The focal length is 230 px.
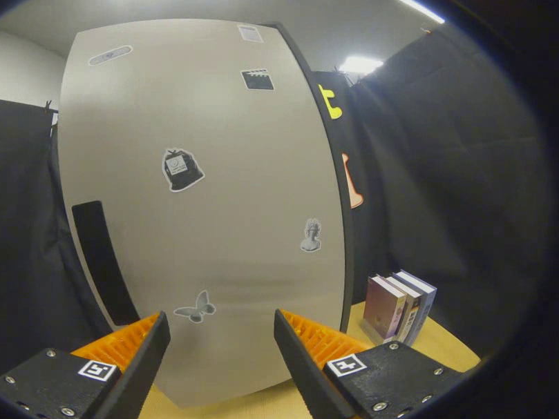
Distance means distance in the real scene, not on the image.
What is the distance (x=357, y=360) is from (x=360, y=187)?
1.082 meters

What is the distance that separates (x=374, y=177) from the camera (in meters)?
1.099

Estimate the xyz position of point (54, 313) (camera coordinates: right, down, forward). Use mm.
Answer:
(-892, 505, 479)

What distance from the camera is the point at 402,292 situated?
18.70 inches

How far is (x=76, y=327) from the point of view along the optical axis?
1.809ft

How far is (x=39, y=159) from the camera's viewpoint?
604 mm

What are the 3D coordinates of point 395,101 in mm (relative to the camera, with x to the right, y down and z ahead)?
(660, -642, 952)

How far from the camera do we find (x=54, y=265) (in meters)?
0.581

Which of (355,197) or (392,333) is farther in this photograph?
(355,197)

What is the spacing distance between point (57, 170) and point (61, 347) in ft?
3.253

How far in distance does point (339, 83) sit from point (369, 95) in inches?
8.09

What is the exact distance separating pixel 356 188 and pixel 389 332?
0.765 metres

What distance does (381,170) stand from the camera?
1.091 meters

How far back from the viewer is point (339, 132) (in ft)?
3.548

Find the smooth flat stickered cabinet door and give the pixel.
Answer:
[204, 210]

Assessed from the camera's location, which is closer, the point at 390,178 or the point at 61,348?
the point at 61,348

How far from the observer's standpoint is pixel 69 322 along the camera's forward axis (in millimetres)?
532

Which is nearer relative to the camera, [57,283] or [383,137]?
[57,283]
